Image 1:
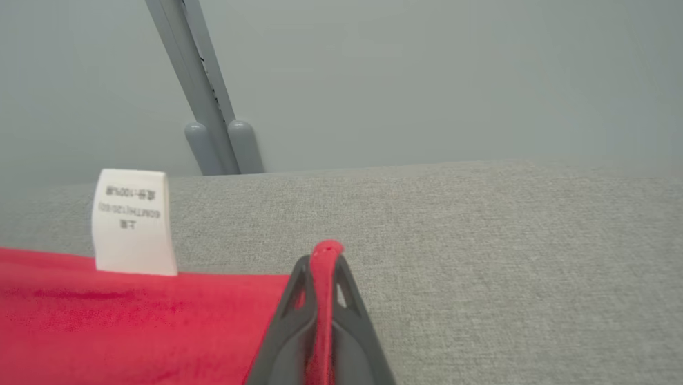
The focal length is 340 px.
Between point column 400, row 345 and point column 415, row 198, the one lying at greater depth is point column 415, row 198.
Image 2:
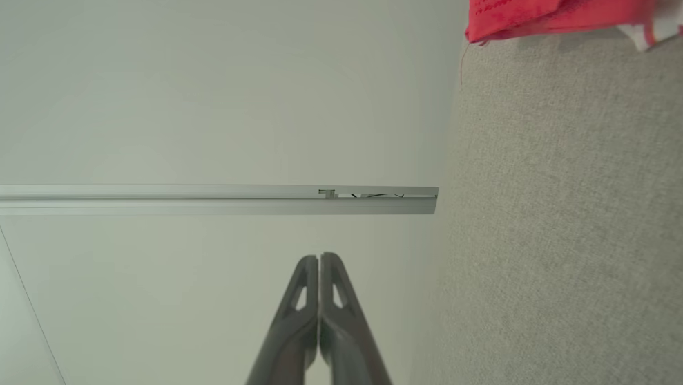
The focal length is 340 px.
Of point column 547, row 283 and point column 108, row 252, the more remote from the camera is point column 108, row 252.
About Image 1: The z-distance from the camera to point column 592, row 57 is 47.2 cm.
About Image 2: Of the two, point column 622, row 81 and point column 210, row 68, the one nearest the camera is point column 622, row 81.
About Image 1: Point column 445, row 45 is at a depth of 46.3 cm.
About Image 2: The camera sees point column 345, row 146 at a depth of 71.8 cm.
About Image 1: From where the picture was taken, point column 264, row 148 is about 56.0 cm away.
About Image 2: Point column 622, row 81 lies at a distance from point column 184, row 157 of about 71.5 cm.
